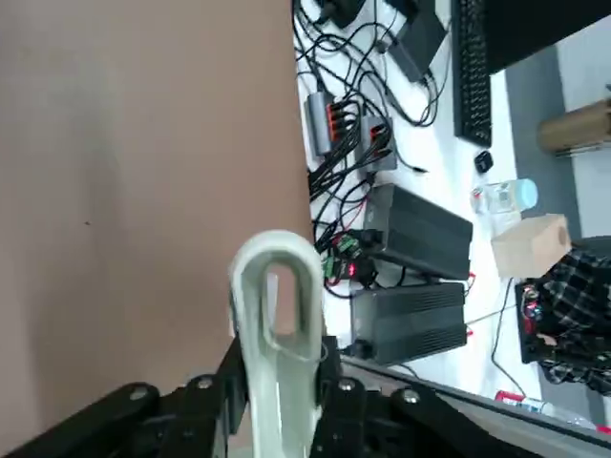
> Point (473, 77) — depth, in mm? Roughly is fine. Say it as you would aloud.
Eight hundred forty millimetres
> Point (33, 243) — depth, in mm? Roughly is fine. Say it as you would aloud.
Three hundred sixty-two millimetres
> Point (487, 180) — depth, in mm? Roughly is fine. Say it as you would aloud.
Eight hundred seventy-seven millimetres
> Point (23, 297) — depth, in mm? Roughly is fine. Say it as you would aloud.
Three hundred fifty-four millimetres
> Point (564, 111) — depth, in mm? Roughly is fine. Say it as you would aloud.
Two thousand eight hundred forty-nine millimetres
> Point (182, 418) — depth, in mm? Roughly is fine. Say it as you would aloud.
Eighty-eight millimetres
